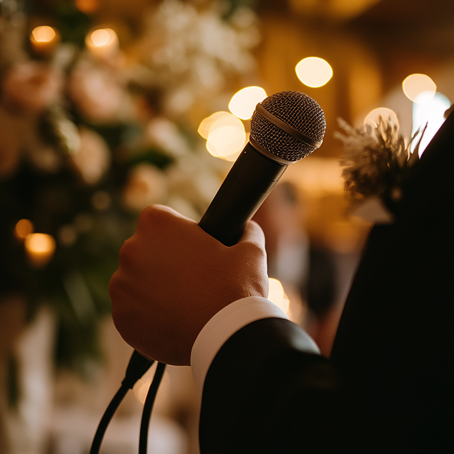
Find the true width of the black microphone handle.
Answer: Approx. 3.2 cm.
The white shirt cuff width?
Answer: Approx. 7.2 cm.
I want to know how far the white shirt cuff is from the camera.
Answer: Approx. 37.1 cm.
